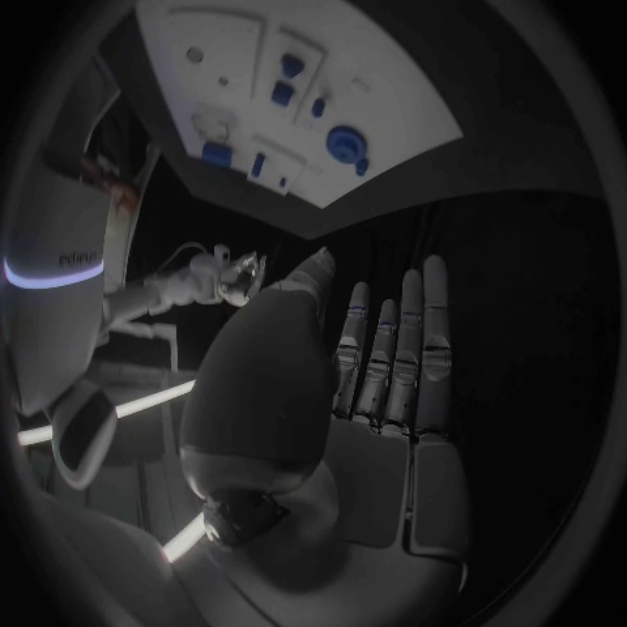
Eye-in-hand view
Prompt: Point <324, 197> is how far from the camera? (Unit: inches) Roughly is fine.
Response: Approx. 16 inches

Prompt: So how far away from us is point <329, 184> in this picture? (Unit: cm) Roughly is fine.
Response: Approx. 35 centimetres

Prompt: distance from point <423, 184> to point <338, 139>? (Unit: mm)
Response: Approx. 165 millimetres

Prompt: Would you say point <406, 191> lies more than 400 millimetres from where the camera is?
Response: No

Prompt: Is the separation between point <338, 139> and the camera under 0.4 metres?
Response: Yes

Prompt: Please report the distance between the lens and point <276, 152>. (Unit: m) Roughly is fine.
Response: Approx. 0.27 metres

